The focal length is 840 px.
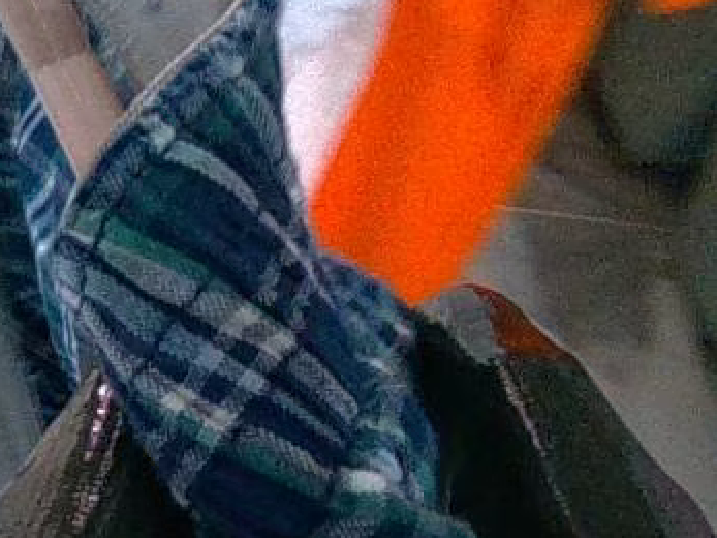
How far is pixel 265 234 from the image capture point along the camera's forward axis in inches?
2.66

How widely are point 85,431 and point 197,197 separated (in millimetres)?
21

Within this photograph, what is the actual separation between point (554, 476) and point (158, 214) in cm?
3.6

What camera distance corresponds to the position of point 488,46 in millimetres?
638

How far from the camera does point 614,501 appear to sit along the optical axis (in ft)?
0.207

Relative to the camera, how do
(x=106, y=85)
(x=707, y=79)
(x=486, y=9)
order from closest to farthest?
(x=106, y=85)
(x=486, y=9)
(x=707, y=79)

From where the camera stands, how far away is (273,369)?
0.215 ft

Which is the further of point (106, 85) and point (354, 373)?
point (106, 85)

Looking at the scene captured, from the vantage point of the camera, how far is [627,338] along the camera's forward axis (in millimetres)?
1003

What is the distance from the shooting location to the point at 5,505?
6.2 centimetres

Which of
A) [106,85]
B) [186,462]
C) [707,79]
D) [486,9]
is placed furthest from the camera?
[707,79]

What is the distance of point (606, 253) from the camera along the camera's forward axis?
3.542ft

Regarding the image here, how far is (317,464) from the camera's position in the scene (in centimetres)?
6.5

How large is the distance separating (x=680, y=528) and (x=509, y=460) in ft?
0.042

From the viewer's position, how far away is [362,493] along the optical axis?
0.065 meters

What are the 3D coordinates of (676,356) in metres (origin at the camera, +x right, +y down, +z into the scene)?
(0.353, 0.100, 0.998)

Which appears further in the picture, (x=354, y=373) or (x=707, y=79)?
(x=707, y=79)

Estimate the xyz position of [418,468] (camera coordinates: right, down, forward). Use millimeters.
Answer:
(5, 17, 73)

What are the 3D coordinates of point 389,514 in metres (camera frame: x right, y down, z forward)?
(0.002, 0.019, 0.064)

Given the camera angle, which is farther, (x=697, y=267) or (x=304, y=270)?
(x=697, y=267)

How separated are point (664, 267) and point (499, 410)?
1068mm
